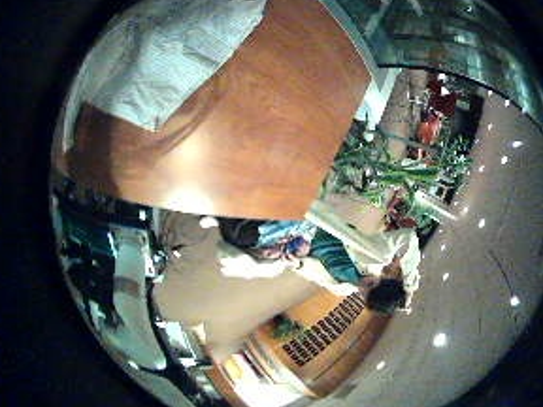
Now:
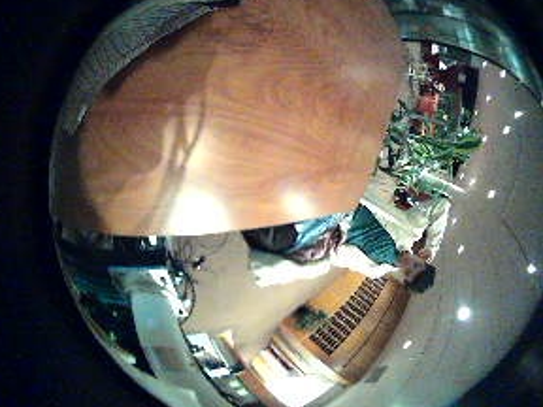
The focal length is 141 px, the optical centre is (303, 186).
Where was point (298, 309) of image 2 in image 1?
[275, 318]
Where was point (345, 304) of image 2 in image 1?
[323, 319]
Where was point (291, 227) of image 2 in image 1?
[255, 228]
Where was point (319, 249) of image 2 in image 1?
[275, 250]
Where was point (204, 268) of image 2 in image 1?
[183, 257]
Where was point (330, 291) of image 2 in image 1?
[309, 304]
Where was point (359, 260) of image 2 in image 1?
[320, 271]
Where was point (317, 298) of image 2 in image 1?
[295, 309]
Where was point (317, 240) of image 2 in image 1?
[275, 242]
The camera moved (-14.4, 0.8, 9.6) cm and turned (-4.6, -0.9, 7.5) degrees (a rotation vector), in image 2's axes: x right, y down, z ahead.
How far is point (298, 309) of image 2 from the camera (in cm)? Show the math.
Same point in image 1: (275, 318)
Lens distortion: too large to triangulate
Depth by eye ≈ 322.7 cm
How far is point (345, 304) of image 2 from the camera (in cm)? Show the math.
Same point in image 1: (323, 319)
Lens distortion: too large to triangulate
Depth by eye ≈ 361.4 cm
